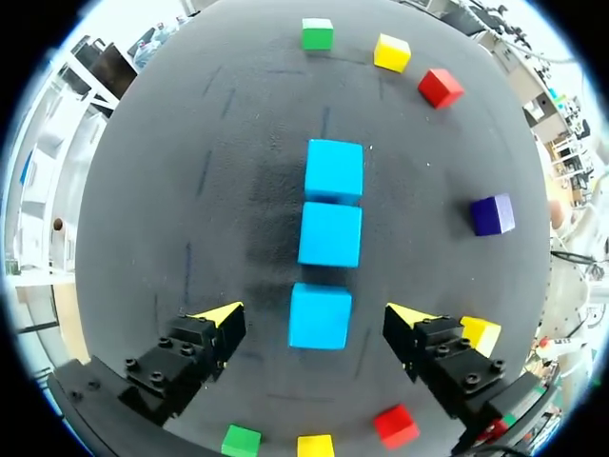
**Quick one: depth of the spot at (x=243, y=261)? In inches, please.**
Approximately 4.8 in.

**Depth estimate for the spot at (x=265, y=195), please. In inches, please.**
Approximately 5.0 in.

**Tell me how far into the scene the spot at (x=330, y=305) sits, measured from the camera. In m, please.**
Approximately 0.092 m.

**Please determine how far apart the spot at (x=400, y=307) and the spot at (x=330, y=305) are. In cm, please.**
Approximately 3.7 cm.

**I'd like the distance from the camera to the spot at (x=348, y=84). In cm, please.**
Approximately 14.0 cm.

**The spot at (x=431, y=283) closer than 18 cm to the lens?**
Yes.

